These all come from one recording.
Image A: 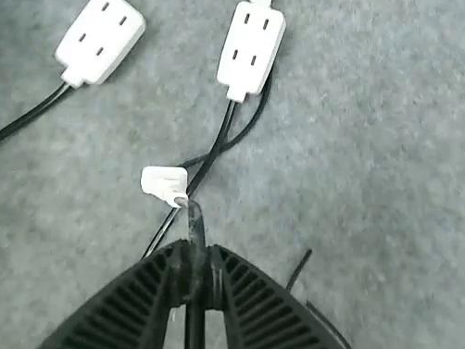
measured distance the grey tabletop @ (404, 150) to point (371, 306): 12.3 cm
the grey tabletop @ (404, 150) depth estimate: 33.0 cm
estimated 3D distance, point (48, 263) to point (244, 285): 20.0 cm
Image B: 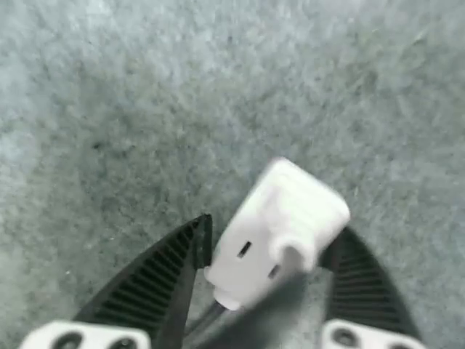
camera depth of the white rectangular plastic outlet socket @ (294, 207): 11.0 cm
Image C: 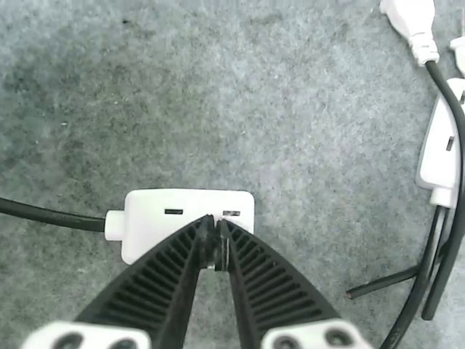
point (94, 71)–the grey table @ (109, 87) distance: 0.9 cm
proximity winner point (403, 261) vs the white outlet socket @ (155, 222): the white outlet socket @ (155, 222)
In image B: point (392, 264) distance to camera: 13.7 cm
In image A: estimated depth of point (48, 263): 26.6 cm
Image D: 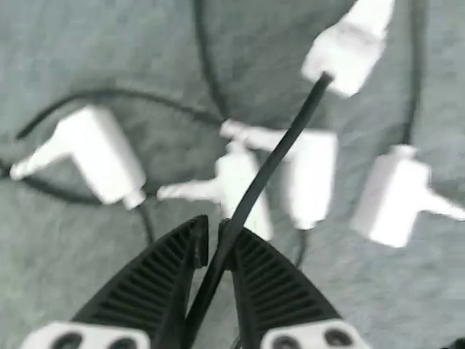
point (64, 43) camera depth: 18.3 cm
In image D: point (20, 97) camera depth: 18.7 cm
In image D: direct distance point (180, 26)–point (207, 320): 18.6 cm
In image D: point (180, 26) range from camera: 18.3 cm
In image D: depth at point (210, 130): 19.6 cm
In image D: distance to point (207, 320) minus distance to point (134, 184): 4.2 cm
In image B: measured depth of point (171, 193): 13.4 cm
